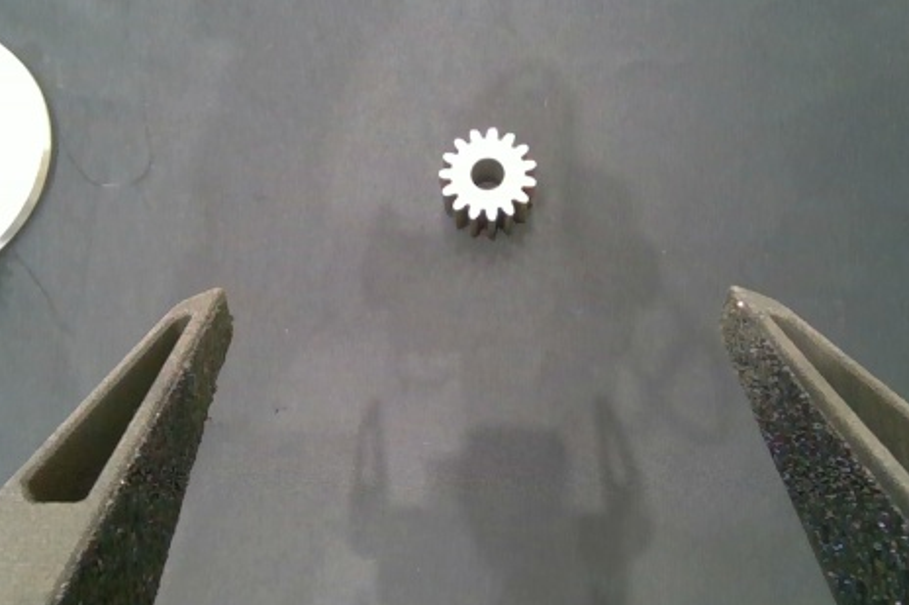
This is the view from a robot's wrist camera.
<question>how wide would u say the gear at (x=488, y=173) is
(Unit: mm) Answer in JSON.</question>
<answer>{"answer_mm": 39}</answer>
<question>depth of the gear at (x=488, y=173)
(Unit: mm) Answer in JSON.</question>
<answer>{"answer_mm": 285}</answer>
